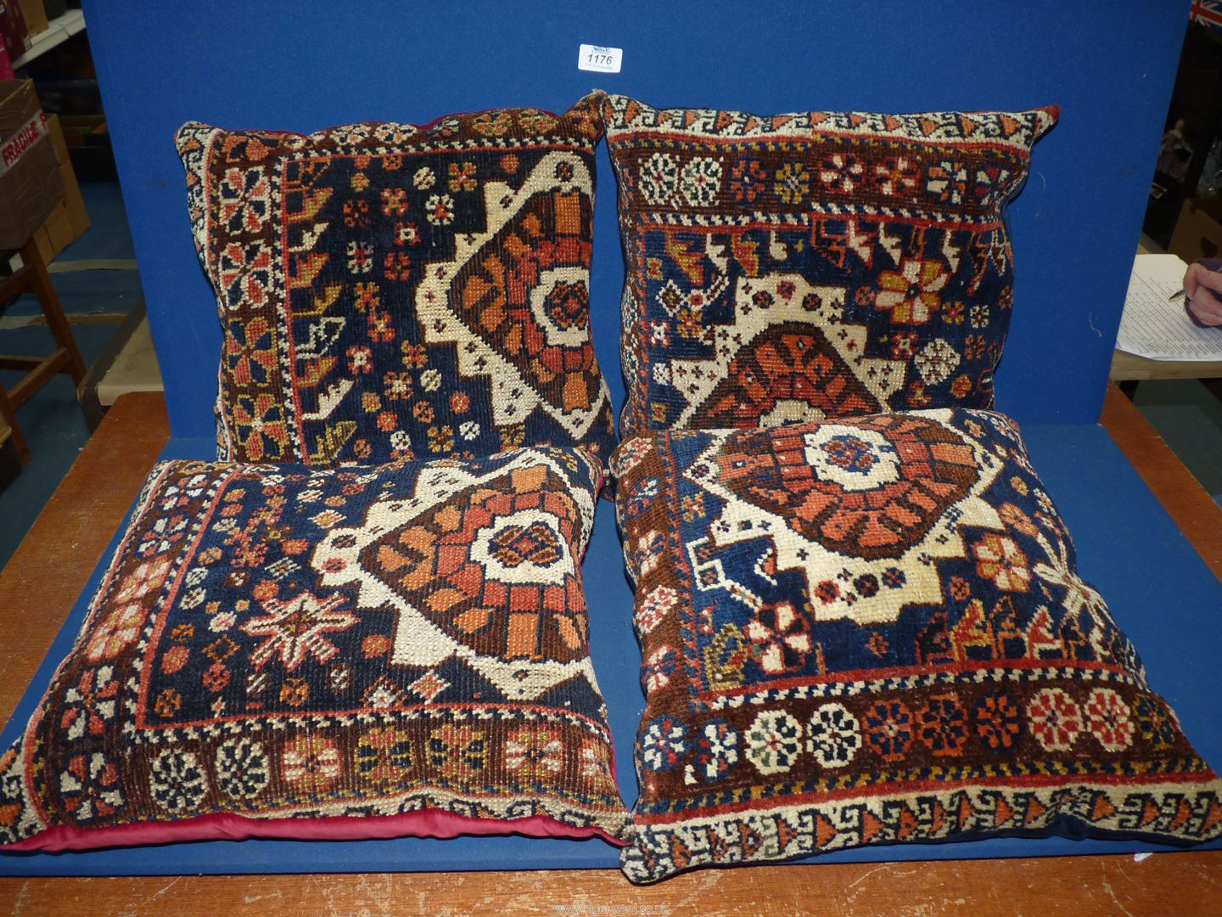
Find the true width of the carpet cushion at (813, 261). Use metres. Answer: 0.37m
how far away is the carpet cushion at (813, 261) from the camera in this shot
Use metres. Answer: 1.38m
